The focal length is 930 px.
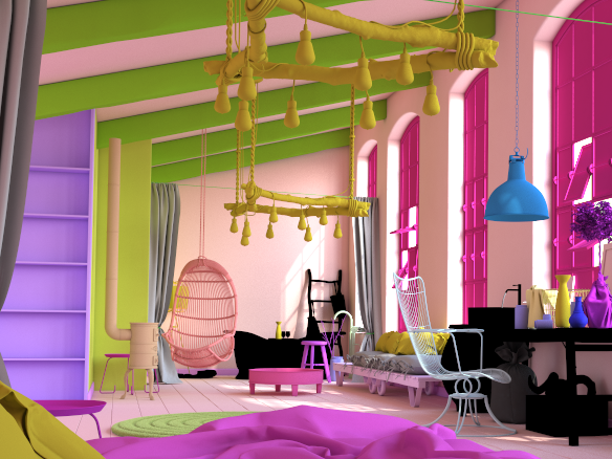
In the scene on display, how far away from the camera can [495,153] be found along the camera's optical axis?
9.50 m

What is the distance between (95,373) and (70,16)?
5.72 m

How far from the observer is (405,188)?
13302 millimetres

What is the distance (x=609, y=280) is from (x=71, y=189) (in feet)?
17.9

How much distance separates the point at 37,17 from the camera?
16.7 ft

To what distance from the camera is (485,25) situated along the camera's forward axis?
963 centimetres

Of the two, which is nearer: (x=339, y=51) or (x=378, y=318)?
(x=339, y=51)

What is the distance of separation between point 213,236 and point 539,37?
767 cm

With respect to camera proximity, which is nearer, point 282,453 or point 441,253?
point 282,453

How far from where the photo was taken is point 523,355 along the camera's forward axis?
7779 millimetres

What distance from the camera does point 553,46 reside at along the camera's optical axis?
8.72m

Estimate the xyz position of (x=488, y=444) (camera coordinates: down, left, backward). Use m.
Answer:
(1.48, -1.26, -6.26)

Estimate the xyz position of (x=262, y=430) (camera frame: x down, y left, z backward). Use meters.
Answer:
(0.68, 0.15, -3.12)

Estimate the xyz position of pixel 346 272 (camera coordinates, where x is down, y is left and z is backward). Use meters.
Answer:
(0.73, -0.68, -15.52)

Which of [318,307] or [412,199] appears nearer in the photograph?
[412,199]

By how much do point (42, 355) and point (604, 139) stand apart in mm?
5779

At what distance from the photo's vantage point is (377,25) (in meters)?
5.12

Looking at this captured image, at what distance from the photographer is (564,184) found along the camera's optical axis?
840 centimetres

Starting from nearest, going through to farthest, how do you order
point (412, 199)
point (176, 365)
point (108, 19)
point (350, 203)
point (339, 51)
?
point (108, 19), point (339, 51), point (350, 203), point (412, 199), point (176, 365)

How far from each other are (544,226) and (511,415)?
1.91 meters

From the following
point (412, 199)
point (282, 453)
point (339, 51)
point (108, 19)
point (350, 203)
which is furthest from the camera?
point (412, 199)

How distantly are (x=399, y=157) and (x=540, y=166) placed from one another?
500cm

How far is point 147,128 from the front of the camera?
10872mm
